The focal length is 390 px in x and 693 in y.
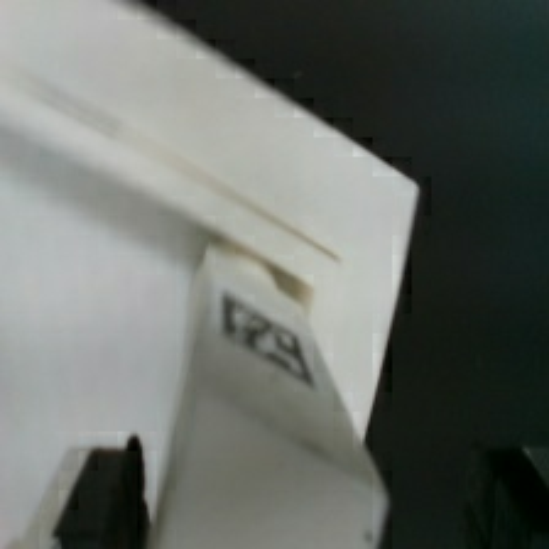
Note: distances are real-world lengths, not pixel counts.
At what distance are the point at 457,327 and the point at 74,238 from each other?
14.9 centimetres

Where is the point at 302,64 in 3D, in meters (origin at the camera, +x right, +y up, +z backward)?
(0.009, 0.042, -0.142)

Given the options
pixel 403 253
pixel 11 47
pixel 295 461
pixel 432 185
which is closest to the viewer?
pixel 295 461

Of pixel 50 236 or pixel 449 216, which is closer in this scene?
pixel 50 236

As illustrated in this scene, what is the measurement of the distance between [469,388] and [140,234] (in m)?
0.14

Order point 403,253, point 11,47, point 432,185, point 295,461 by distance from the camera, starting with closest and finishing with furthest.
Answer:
point 295,461
point 11,47
point 403,253
point 432,185

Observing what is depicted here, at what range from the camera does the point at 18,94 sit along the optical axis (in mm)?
107

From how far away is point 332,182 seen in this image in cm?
12.1

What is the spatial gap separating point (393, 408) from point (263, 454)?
113mm

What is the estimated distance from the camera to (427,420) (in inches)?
6.52

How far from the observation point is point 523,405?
0.17 metres

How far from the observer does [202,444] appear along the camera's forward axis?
60mm

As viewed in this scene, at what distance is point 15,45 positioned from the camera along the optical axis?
0.11m

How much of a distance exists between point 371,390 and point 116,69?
0.317ft

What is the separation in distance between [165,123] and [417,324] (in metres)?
0.11

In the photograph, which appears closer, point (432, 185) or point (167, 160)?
point (167, 160)

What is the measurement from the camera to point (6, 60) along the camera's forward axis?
0.11 metres

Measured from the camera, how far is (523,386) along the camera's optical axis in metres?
0.17

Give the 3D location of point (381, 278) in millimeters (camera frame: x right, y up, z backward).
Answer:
(34, -1, -127)

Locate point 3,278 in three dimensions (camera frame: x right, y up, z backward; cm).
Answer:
(-9.3, -0.2, -13.2)

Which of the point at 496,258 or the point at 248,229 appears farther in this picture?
the point at 496,258

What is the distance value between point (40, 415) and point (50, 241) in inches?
1.41

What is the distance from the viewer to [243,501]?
63 millimetres
